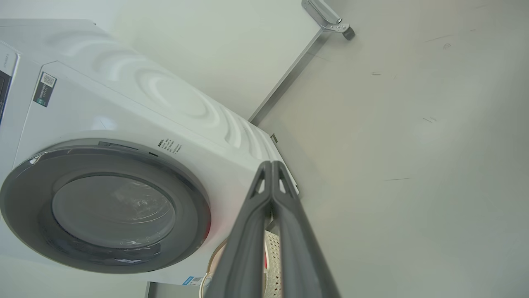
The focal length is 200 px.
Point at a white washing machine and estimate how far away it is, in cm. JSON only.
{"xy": [131, 159], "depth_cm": 45.3}
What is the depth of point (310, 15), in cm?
96.1
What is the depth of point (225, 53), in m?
0.981
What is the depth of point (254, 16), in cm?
91.9
